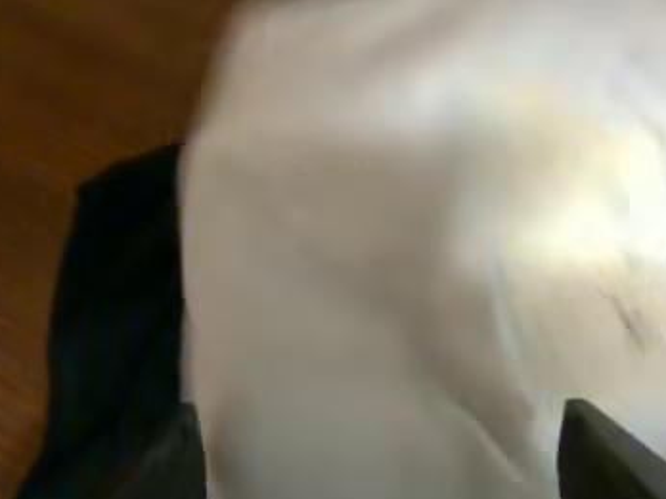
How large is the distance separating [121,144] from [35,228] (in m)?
0.048

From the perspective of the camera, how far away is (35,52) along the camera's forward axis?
29.2cm

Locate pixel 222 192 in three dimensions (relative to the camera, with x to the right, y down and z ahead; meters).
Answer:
(-0.039, -0.021, 0.226)

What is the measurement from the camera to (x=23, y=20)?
30.1cm

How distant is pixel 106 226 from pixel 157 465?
17.9 centimetres

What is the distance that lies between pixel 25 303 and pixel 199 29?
0.138 meters

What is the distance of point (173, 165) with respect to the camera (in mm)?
247

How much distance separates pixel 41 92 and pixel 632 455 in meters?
0.284

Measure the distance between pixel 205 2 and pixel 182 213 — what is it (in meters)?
0.117

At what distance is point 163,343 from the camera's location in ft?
0.704

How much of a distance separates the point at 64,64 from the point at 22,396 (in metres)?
0.147

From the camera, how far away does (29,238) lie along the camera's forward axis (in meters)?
0.258

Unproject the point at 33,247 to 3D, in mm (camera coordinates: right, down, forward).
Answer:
(-118, -1, 256)

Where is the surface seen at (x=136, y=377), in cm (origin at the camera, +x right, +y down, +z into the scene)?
(-6.3, 4.2, 21.1)

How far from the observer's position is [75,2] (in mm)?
300

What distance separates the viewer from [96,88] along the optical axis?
280 millimetres

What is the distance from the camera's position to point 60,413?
216mm

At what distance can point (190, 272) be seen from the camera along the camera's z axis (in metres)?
0.221
